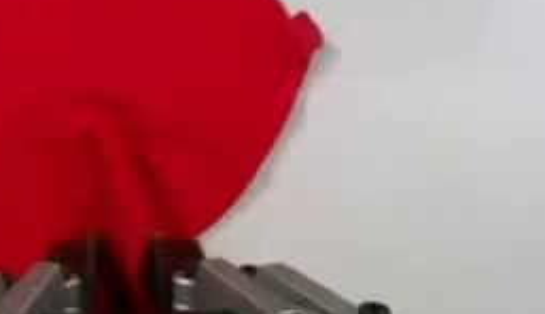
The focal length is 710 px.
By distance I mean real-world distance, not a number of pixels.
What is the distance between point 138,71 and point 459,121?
151 millimetres

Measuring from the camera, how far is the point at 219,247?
25.3 cm

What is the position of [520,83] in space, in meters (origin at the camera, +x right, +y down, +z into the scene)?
(0.123, -0.037, 0.383)

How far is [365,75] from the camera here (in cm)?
36.9

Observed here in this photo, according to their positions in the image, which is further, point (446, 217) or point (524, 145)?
point (524, 145)

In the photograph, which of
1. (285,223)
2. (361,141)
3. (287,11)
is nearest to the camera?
(285,223)

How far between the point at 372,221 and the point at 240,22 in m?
0.158

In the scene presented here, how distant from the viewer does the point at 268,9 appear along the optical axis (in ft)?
1.329

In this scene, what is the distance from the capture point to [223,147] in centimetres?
29.7

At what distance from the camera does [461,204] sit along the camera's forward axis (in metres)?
0.295

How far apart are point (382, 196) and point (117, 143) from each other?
0.107 metres

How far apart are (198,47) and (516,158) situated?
0.156 m

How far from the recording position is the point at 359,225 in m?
0.274

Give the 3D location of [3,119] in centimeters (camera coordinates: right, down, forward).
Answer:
(-11.3, -1.6, 28.1)

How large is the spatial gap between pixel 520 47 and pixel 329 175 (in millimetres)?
177

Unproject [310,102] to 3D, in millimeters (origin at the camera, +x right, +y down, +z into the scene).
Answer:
(16, -26, 341)

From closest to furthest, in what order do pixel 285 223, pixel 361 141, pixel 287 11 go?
pixel 285 223, pixel 361 141, pixel 287 11

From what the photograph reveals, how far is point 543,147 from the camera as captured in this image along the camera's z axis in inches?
13.26

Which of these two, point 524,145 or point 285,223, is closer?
point 285,223

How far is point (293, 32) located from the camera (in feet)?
1.263

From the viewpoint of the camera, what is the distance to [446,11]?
444mm

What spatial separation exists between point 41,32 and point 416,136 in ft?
0.625
